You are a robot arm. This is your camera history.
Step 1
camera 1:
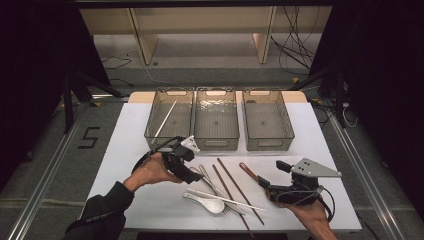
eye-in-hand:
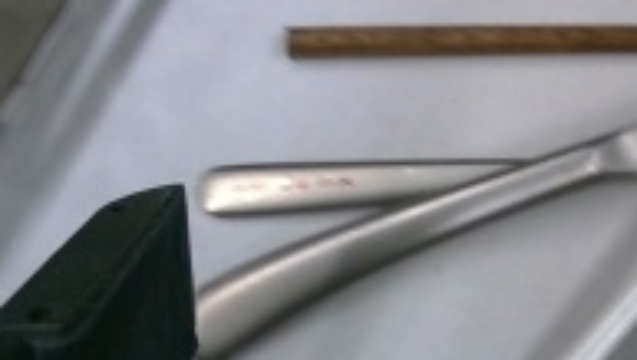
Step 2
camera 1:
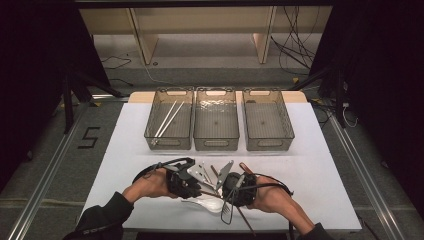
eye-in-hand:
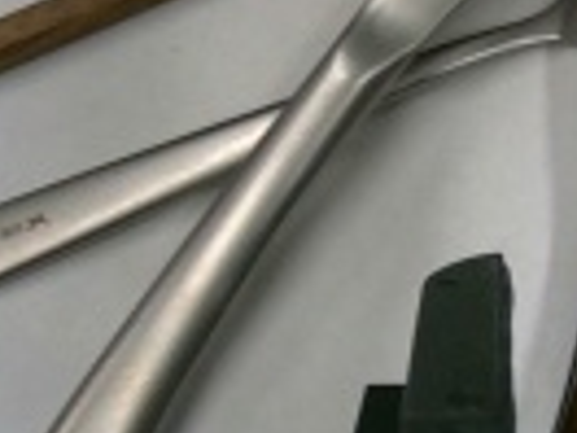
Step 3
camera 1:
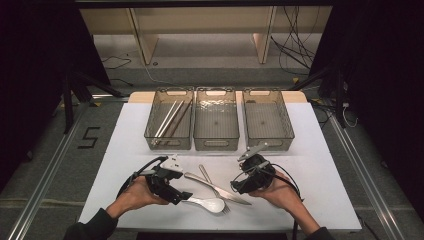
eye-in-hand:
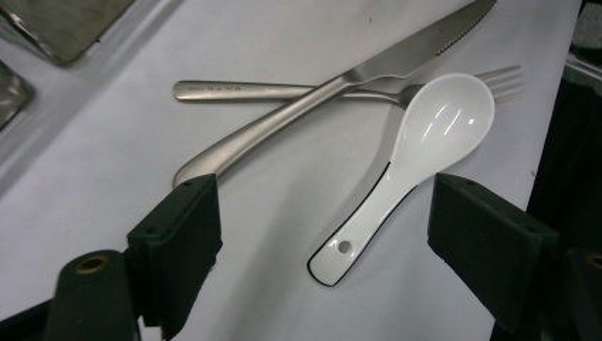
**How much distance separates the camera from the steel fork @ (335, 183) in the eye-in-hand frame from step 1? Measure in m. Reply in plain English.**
Close to 0.18 metres.

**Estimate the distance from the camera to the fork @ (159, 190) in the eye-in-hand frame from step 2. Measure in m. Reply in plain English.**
Maybe 0.17 metres.

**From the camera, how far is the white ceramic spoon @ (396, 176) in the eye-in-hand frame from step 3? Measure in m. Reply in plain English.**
0.16 metres.

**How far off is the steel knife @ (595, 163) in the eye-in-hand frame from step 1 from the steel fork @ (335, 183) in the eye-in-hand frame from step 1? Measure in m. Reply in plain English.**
It's about 0.06 metres.

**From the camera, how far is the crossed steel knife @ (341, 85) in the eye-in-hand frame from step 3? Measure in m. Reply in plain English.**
About 0.17 metres from the camera.

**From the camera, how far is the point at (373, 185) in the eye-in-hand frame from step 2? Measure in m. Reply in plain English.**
It's about 0.16 metres away.

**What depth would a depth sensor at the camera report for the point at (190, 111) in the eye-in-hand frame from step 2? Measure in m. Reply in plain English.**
0.17 metres, roughly.

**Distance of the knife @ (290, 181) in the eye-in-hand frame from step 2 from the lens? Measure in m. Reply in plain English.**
Roughly 0.16 metres.

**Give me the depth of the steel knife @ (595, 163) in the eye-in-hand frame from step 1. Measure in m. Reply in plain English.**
Approximately 0.17 metres.

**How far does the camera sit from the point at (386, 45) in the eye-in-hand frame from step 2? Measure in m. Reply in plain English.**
Roughly 0.15 metres from the viewpoint.

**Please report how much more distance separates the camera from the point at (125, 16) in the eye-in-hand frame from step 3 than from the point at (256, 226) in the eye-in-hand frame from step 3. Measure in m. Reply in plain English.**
Around 0.03 metres deeper.

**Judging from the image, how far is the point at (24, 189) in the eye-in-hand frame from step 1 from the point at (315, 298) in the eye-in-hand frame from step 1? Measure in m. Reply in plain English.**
0.08 metres

